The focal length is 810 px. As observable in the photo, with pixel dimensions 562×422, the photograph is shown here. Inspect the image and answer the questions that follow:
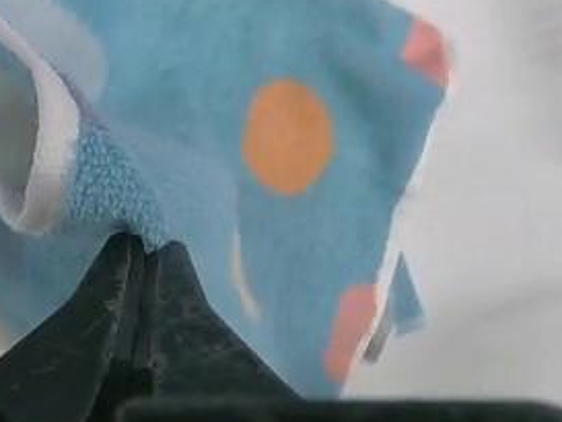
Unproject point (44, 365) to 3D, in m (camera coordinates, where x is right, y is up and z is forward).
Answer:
(-0.025, -0.016, 0.084)

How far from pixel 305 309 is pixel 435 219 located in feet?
0.297

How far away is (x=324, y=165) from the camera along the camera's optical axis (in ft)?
1.077

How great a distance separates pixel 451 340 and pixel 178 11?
0.684 ft

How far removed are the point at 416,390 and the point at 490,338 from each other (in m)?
0.051

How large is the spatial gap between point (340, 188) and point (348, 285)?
0.130 ft

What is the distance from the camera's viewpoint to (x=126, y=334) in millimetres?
95

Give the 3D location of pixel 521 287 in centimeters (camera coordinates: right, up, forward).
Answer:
(11.8, -3.7, 41.8)

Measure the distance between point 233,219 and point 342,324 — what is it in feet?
0.222

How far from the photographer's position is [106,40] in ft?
0.876

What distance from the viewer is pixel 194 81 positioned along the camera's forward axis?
0.290 meters

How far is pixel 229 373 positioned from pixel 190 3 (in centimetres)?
22.7

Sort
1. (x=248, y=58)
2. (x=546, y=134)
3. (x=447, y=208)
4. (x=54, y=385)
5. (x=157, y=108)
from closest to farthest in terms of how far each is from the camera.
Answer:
(x=54, y=385) → (x=157, y=108) → (x=248, y=58) → (x=447, y=208) → (x=546, y=134)

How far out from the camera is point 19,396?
0.074m

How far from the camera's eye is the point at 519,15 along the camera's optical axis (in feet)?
1.305

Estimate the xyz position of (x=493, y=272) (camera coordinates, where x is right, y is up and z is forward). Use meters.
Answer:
(0.101, -0.029, 0.406)

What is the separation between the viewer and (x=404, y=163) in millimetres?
347

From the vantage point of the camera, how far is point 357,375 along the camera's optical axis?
1.188 feet

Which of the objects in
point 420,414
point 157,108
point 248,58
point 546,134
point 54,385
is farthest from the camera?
point 546,134

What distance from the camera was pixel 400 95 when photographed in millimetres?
337

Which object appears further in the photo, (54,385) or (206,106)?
(206,106)

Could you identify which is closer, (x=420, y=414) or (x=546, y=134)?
(x=420, y=414)
